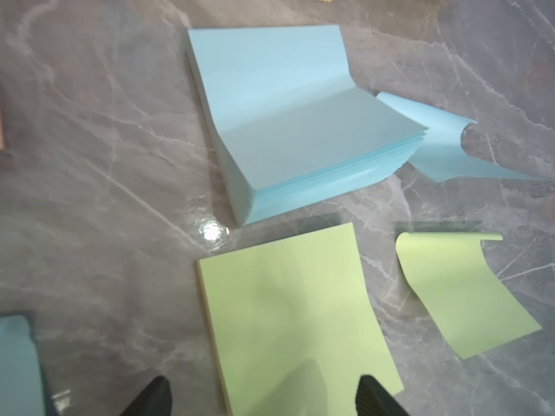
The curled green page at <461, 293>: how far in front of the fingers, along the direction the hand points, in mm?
About 63mm.

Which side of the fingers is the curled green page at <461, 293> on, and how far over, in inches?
Just about 4.5in to the right.

